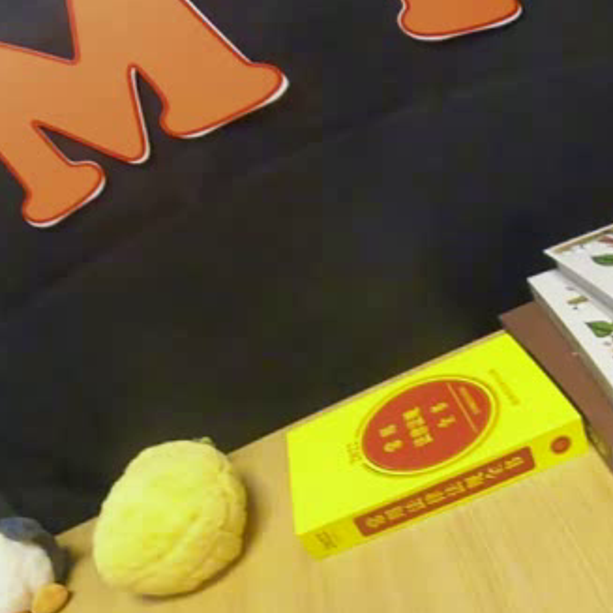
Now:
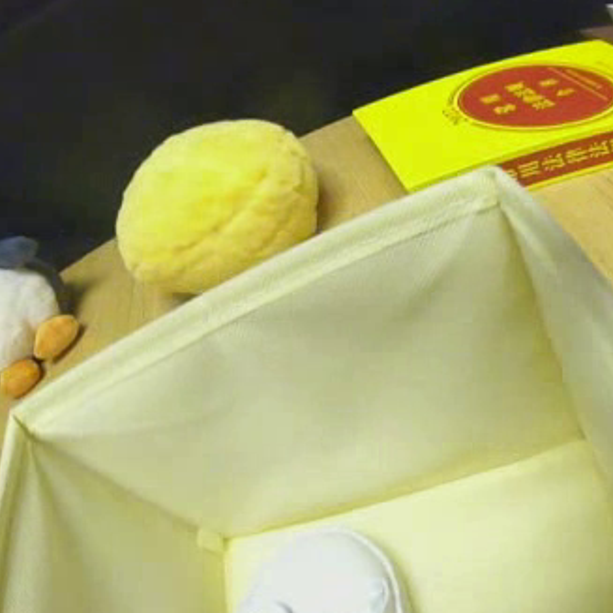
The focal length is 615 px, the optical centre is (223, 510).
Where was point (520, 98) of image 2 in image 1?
[409, 431]
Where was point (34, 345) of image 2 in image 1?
[32, 604]
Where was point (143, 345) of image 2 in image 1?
out of view
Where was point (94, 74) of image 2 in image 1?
[100, 363]
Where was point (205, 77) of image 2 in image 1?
[188, 376]
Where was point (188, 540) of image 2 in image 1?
out of view
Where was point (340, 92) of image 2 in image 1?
[296, 393]
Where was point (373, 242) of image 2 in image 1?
out of view
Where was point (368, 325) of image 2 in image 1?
out of view
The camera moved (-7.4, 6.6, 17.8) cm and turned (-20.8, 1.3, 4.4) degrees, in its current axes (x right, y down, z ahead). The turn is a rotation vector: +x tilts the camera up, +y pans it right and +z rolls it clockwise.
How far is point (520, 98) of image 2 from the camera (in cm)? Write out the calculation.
Match in image 1: (409, 431)
Lens distortion: too large to triangulate
Estimated depth ≈ 31.9 cm
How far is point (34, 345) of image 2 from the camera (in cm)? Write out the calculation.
Match in image 1: (32, 604)
Lens distortion: too large to triangulate
Estimated depth ≈ 58.1 cm
